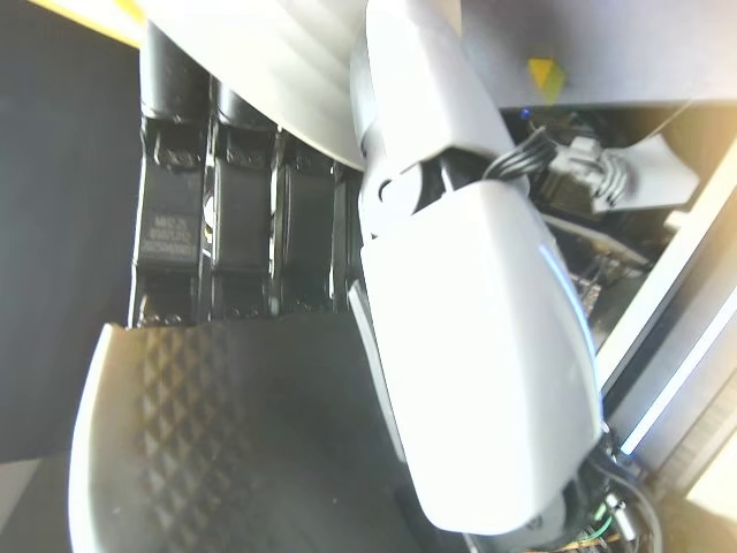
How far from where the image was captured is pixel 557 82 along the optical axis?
358 mm

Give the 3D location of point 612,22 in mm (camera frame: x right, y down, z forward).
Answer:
(177, -201, 253)

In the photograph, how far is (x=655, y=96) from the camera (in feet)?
1.011

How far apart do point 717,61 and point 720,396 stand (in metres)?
0.345

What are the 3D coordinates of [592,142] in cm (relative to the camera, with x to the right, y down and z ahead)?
(64.8, -45.2, 104.2)

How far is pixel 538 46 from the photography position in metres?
0.324

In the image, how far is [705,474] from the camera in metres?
0.388

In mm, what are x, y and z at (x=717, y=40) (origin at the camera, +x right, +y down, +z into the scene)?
(228, -168, 221)

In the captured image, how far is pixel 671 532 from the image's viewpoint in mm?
402

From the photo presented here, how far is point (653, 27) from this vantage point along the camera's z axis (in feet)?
0.777

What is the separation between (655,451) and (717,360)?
0.132 m

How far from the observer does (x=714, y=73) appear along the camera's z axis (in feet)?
0.810

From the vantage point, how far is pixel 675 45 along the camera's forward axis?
0.243m

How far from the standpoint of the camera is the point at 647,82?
0.296 metres

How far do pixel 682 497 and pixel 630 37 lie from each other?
1.577ft
